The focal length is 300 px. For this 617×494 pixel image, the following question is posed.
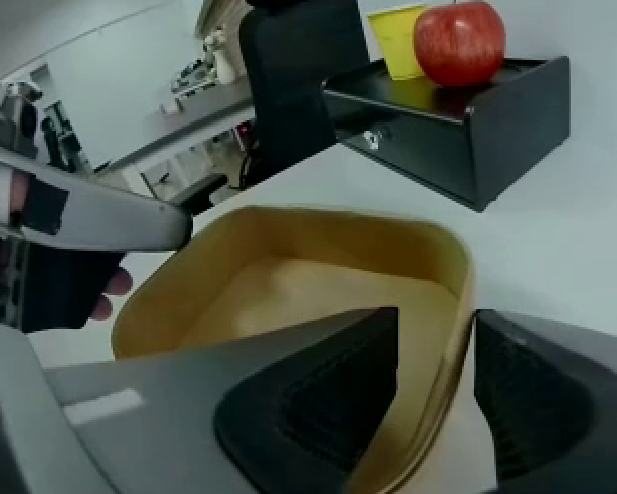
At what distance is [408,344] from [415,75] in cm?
26.0

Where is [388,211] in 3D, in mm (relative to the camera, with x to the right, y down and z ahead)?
(62, -27, 238)

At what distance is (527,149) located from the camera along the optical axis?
0.18 m

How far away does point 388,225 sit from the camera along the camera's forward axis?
5.52 inches

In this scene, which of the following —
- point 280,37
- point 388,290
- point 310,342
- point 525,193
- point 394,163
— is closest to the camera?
point 310,342

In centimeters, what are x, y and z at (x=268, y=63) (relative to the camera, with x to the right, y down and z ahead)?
(-14.0, -48.1, 76.5)

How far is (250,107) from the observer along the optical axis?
1.04 metres

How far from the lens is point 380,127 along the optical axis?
0.25 metres

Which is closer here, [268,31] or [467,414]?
[467,414]

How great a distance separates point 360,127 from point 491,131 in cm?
15.4

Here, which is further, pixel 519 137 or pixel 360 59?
pixel 360 59

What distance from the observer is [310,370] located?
76 millimetres

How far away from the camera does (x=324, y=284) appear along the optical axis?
0.17 metres

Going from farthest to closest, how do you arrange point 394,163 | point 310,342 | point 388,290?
point 394,163 → point 388,290 → point 310,342

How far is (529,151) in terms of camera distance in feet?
0.59

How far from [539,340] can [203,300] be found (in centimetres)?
17.9

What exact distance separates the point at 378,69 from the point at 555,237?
29.8 cm

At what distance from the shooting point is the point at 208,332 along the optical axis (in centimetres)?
19.5

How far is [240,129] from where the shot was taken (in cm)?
321.7

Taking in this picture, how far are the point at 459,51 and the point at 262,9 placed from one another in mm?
764

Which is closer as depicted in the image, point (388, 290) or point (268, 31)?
point (388, 290)

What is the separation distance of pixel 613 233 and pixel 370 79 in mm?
294

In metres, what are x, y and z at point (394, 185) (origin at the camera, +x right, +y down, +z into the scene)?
(0.073, -0.052, 0.257)
